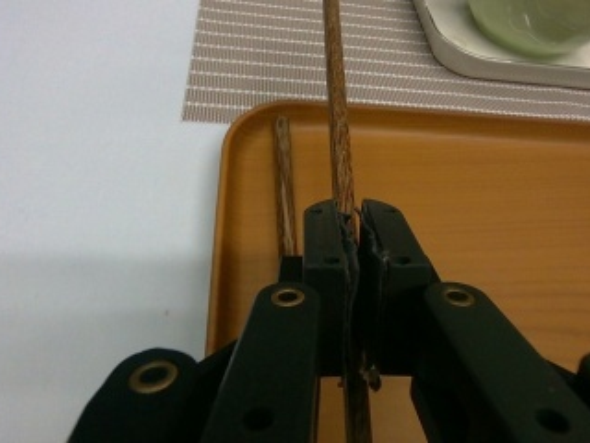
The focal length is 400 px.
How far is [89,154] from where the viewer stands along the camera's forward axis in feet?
0.59

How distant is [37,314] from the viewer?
0.14 meters

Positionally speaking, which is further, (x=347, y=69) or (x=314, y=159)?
(x=347, y=69)

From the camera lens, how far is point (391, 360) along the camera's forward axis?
0.08 meters

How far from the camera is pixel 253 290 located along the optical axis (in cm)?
14.9

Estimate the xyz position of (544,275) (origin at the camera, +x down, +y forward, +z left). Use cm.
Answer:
(2.3, 16.7, -10.7)

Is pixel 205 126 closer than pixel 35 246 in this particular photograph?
No

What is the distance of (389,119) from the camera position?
0.661 ft

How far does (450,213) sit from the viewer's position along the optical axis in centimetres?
18.0

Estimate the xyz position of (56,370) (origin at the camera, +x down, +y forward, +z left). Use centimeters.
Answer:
(4.8, 13.1, 7.6)

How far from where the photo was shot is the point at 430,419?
0.07 metres

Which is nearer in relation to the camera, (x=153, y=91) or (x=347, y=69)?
(x=153, y=91)

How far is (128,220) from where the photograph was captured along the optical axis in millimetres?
164

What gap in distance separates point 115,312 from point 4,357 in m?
0.03

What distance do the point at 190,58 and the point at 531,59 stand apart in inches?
8.67

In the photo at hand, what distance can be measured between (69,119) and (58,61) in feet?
0.14

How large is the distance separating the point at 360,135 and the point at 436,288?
13.8cm
